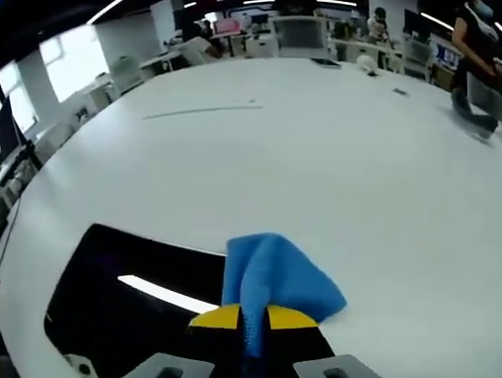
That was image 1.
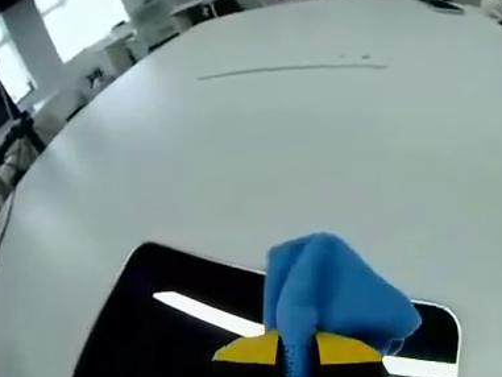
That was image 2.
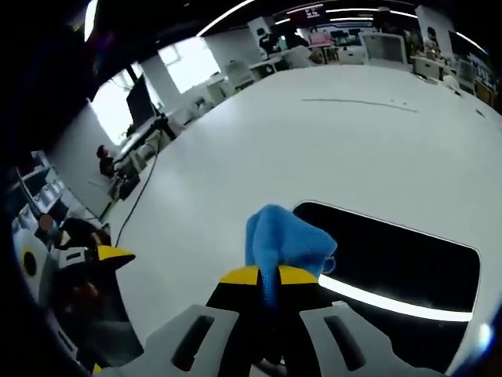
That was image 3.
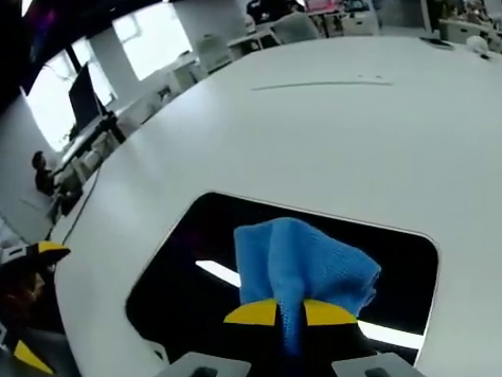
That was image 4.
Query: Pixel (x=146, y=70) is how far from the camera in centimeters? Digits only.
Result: 412.6
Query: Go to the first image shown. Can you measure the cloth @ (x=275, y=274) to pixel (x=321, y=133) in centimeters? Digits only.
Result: 23.2
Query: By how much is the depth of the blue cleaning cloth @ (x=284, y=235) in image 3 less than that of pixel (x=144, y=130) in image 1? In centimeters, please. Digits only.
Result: 26.9
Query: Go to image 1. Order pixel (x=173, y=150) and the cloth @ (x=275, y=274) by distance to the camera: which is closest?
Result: cloth @ (x=275, y=274)
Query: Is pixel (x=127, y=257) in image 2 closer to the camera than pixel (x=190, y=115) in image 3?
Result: Yes
